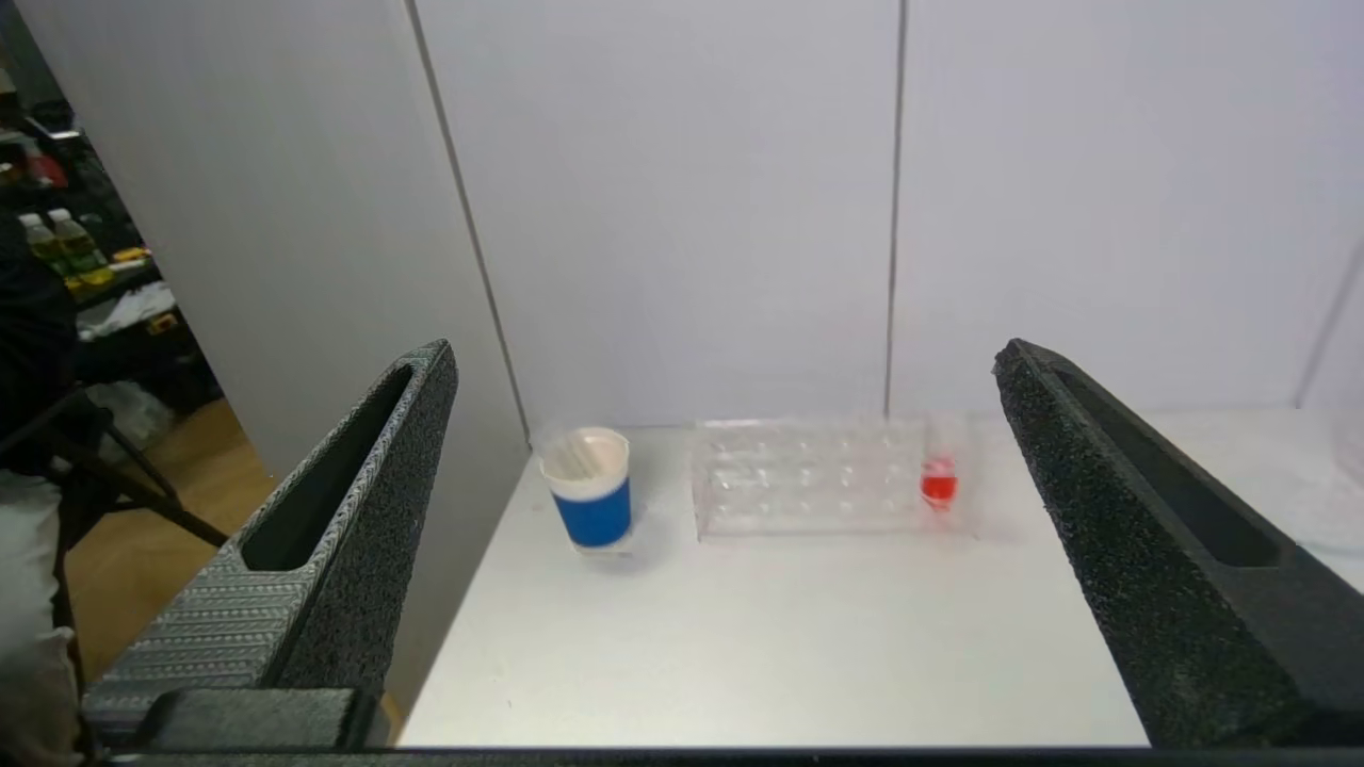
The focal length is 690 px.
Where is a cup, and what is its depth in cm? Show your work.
Location: (584, 459)
Edges: (583, 428), (586, 549)
Apparent size = sqrt((586 - 583)**2 + (549 - 428)**2) = 121 px
Actual size ~ 10.9 cm
Depth = focal length * actual size / apparent size = 690 * 10.9 / 121 = 62.2 cm
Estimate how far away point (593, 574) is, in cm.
60.7
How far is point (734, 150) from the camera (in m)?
0.612
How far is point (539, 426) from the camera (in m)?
0.837
